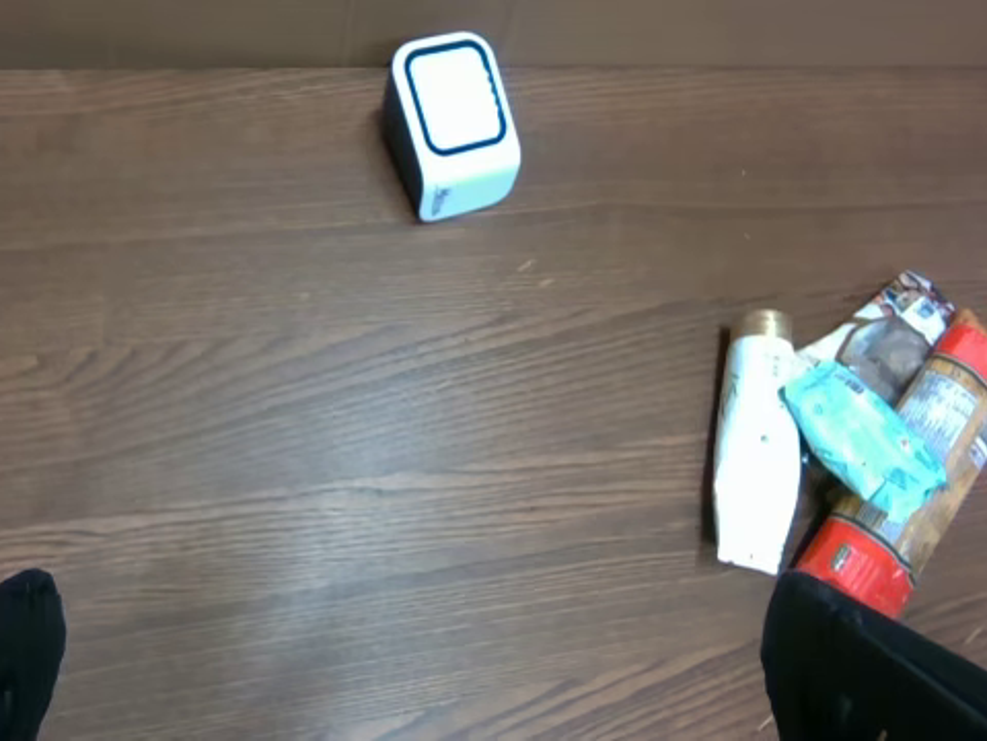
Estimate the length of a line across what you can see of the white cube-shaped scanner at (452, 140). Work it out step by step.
True size ~ 13.8 cm
Endpoints: (424, 40), (472, 210)
Size in the image = sqrt((472 - 424)**2 + (210 - 40)**2) = 177 px
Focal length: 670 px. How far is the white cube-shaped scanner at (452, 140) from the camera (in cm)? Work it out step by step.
Distance from the camera = focal length * true size / size in the image = 670 * 13.8 / 177 = 52.2 cm
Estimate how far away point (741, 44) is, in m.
0.67
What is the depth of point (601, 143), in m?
0.64
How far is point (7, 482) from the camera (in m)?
0.46
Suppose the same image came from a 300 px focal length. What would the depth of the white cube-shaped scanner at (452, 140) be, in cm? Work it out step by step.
Distance from the camera = focal length * true size / size in the image = 300 * 13.8 / 177 = 23.4 cm
